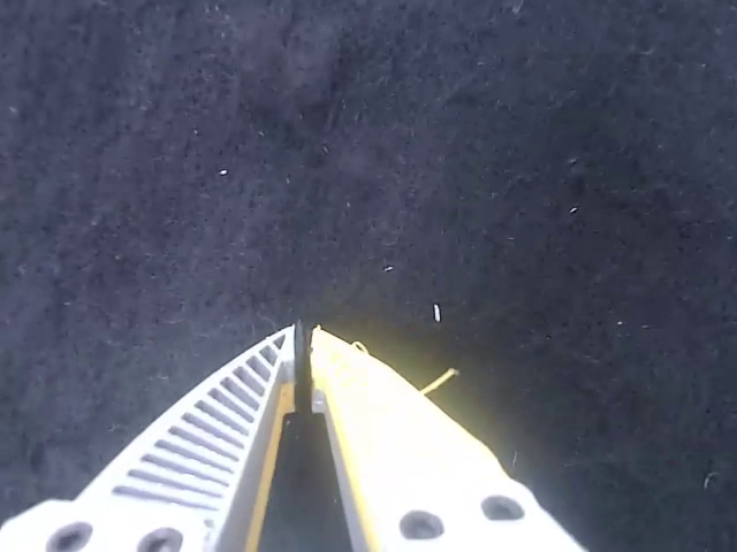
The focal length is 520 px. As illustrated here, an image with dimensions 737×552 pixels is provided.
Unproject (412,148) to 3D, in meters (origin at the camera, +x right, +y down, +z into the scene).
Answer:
(0.015, -0.030, 0.134)

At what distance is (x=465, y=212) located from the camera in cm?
13.4

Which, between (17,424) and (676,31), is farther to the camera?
(676,31)

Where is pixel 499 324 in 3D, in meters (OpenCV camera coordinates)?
(0.037, 0.014, 0.134)

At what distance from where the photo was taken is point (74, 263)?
4.87 inches

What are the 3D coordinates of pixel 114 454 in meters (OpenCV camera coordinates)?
(-0.056, 0.044, 0.123)

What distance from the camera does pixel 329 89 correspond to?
132 mm

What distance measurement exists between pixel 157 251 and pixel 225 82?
0.147 ft

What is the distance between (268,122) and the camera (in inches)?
5.14

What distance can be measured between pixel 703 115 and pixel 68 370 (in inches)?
6.87

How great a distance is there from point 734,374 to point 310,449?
4.47 inches

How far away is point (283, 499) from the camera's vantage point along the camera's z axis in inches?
4.83

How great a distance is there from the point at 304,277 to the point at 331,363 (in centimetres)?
2.7

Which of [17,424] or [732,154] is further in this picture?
[732,154]

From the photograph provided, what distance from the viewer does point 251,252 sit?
0.128 m

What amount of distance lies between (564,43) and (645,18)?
0.024 m

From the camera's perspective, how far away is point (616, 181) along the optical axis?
0.454 ft

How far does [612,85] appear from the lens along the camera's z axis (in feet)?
0.457

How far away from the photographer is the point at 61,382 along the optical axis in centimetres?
12.2

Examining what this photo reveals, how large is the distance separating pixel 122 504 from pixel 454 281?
8.8 centimetres
